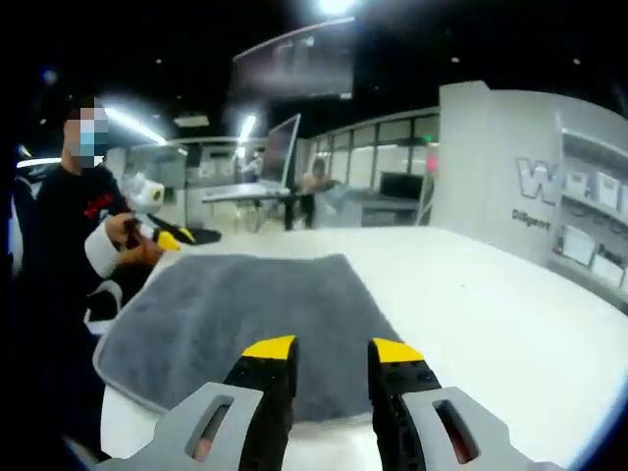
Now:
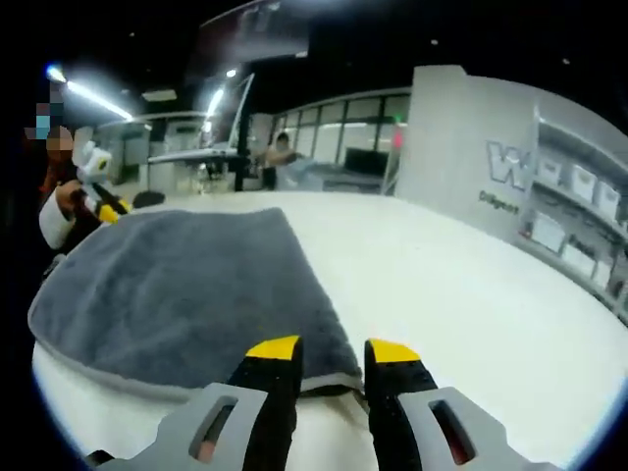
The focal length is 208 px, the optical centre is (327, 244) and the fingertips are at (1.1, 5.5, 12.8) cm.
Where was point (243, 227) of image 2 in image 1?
[313, 274]
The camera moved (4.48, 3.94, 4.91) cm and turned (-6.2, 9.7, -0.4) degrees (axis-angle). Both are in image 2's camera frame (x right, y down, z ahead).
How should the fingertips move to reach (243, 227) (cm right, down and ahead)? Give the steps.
In image 1: (313, 274)
Lens distortion: too large to triangulate
Estimated depth ~ 29.6 cm
Right of the camera ~ -12.6 cm
Down from the camera ~ -2.6 cm
From the fingertips = (right, down, depth) - fingertips = (-12.6, -2.6, 29.6) - (1.1, 5.5, 12.8) = (-13.7, -8.1, 16.8) cm
Is that point where the fingertips would close? no
